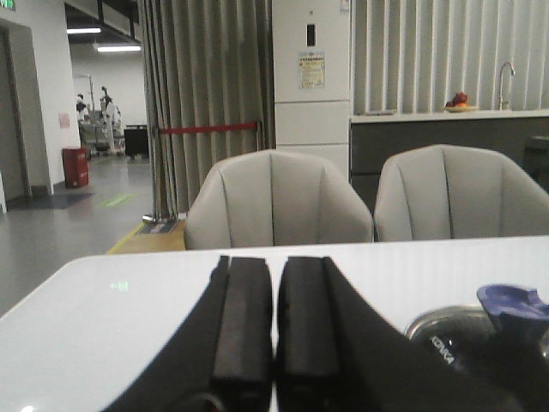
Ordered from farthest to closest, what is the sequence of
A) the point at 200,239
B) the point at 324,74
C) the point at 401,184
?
the point at 324,74, the point at 401,184, the point at 200,239

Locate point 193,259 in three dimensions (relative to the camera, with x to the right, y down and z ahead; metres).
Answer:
(-0.154, 0.137, 0.796)

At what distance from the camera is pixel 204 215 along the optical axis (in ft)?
3.51

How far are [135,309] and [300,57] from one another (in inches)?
111.94

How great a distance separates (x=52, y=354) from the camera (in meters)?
0.52

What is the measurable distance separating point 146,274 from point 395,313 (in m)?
0.41

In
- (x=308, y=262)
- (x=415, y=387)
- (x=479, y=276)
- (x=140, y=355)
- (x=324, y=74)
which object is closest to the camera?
(x=415, y=387)

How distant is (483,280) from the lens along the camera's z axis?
0.69 m

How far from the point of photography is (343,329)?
0.257 feet

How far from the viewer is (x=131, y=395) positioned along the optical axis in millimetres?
60

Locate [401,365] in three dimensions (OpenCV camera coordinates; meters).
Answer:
(0.020, 0.028, 0.067)

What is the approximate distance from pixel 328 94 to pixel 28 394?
118.25 inches

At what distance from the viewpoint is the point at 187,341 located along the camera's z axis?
0.07 meters

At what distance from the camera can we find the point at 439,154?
4.038ft

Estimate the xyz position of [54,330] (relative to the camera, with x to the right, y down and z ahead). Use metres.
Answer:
(-0.294, 0.192, 0.566)

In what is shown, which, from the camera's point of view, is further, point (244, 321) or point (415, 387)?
point (244, 321)

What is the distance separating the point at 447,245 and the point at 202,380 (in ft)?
2.89

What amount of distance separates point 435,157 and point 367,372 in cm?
124.8

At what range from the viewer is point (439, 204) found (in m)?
1.20

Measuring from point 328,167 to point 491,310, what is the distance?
86.6cm

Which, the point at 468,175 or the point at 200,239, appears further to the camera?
the point at 468,175

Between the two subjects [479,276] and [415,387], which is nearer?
[415,387]

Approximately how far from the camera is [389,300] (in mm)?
634
